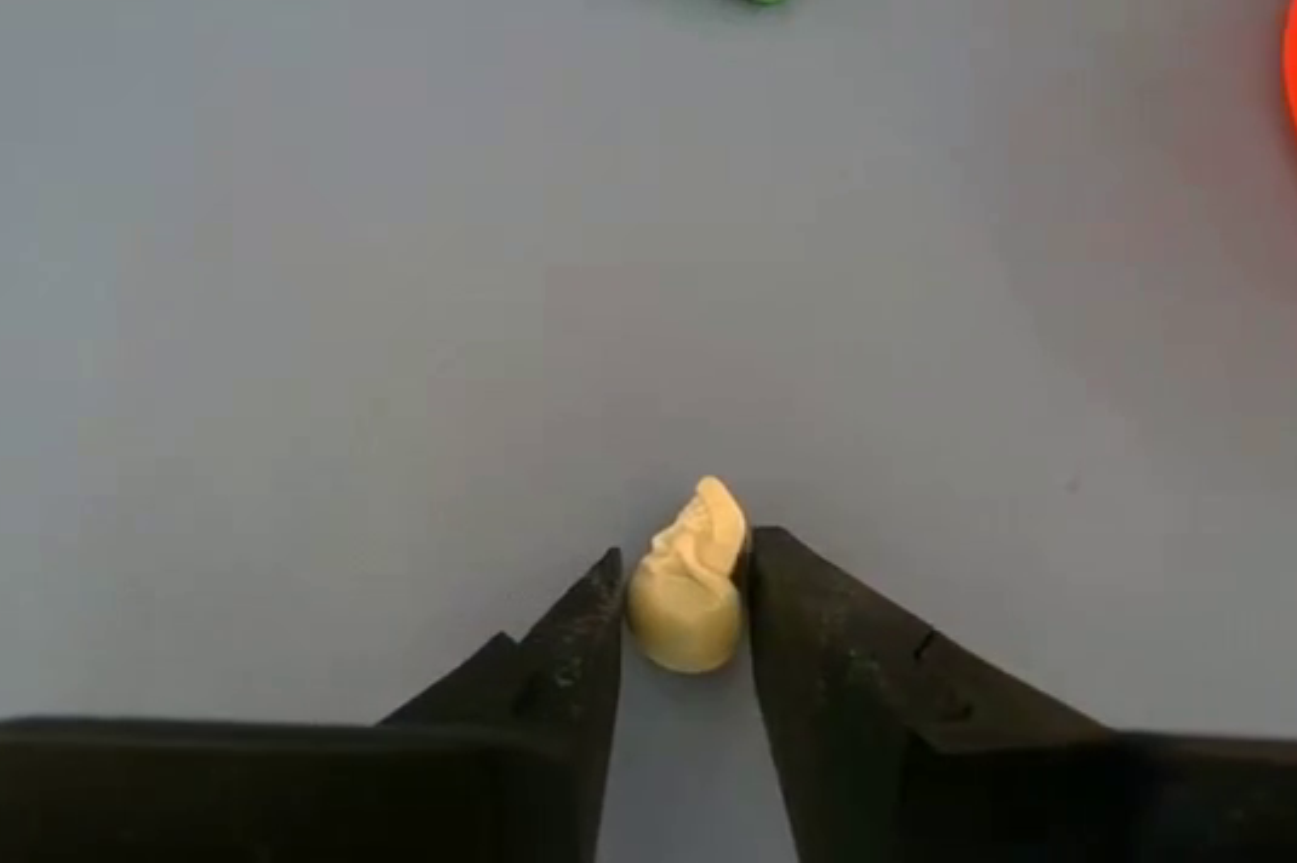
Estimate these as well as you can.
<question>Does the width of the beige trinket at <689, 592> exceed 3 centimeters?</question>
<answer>no</answer>
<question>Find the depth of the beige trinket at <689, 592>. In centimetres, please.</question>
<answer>Close to 9.7 centimeters.</answer>
